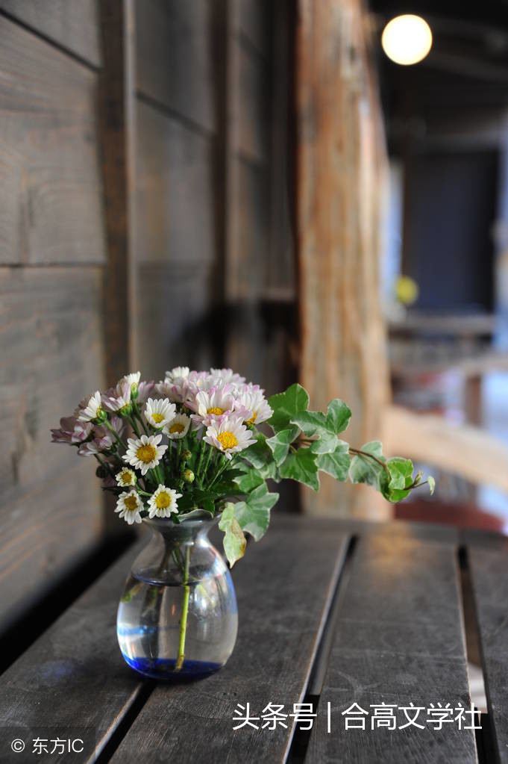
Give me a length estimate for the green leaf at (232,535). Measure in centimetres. 3.5 cm
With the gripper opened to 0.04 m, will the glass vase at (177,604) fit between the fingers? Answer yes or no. No
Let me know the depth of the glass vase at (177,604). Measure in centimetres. 74.0 cm
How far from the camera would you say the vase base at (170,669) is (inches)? 29.6 in
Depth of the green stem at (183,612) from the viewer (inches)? 29.1 in
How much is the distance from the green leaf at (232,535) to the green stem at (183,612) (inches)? 2.6 in
